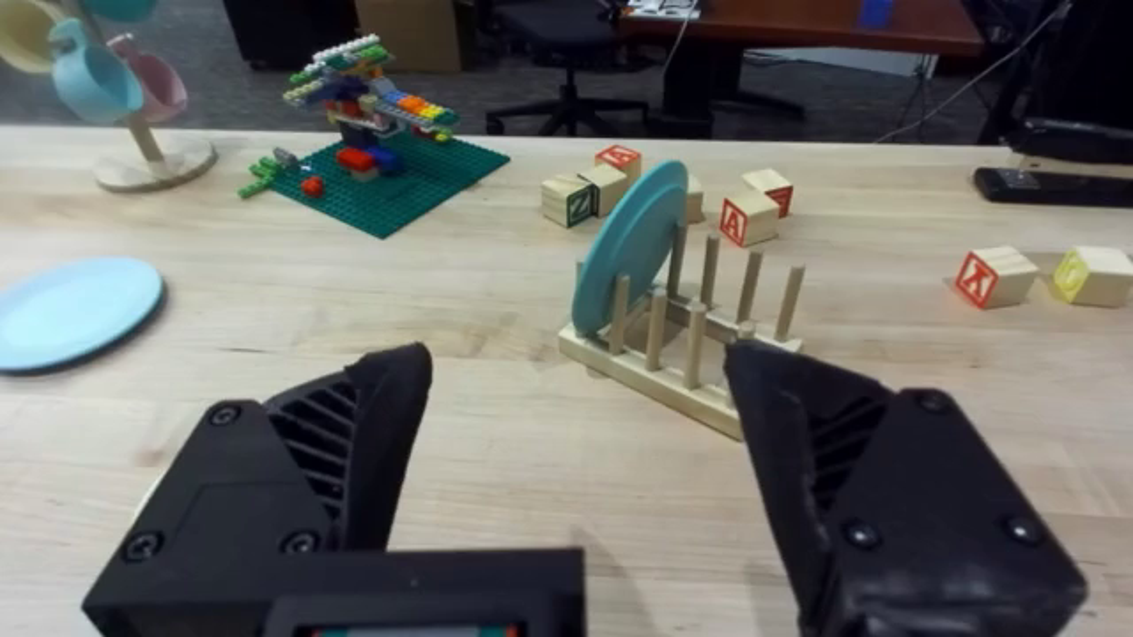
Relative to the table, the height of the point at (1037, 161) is 26 millimeters.
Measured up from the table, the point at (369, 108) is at 62 millimeters.
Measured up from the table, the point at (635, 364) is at 16 millimeters.
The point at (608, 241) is 97 millimeters above the table.
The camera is 285 millimeters above the table.
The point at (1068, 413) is 0 millimeters above the table.
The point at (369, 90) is 72 millimeters above the table.
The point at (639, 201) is 110 millimeters above the table.
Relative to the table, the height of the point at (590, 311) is 52 millimeters.
